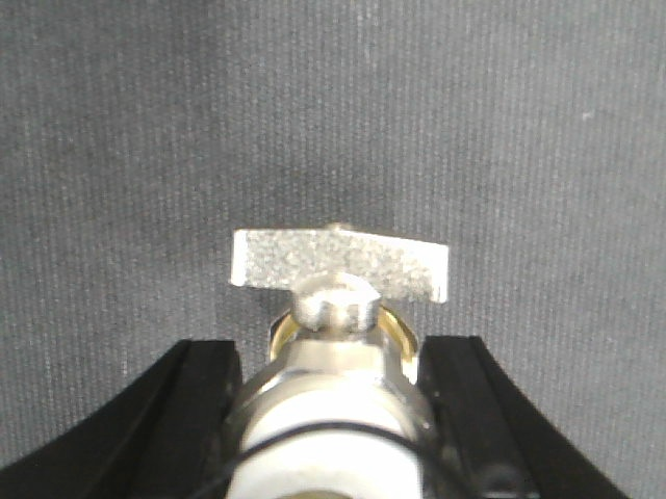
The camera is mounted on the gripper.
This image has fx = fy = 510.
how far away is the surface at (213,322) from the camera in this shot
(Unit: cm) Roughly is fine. ~17 cm
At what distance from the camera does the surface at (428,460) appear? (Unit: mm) ~76 mm
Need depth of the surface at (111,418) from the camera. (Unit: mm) ~78 mm
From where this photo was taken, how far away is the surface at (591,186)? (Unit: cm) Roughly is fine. ~16 cm
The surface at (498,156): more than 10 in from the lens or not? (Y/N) N
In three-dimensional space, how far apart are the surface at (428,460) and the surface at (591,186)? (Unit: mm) ~119 mm
